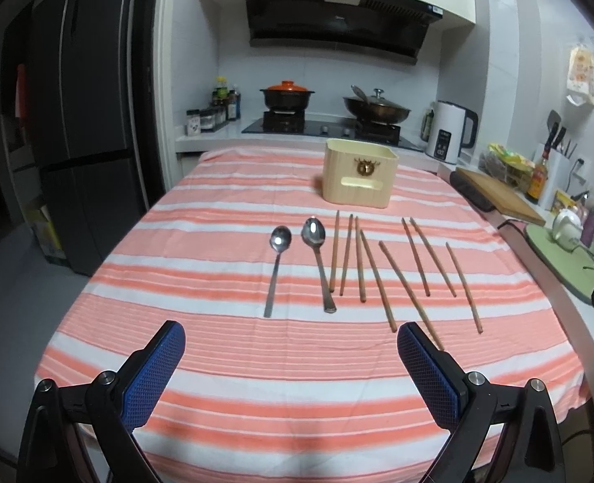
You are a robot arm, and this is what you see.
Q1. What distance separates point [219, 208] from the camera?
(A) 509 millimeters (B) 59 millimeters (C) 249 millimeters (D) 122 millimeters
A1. A

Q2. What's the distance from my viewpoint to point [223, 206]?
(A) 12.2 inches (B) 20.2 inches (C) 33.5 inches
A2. B

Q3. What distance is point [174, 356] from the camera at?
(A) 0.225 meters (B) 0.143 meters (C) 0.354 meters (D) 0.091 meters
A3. D

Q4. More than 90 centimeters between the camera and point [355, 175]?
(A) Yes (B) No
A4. B

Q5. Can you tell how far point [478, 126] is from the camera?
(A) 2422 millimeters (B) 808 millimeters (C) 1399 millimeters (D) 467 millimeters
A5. B

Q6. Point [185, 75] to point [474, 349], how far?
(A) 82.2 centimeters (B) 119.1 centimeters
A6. B

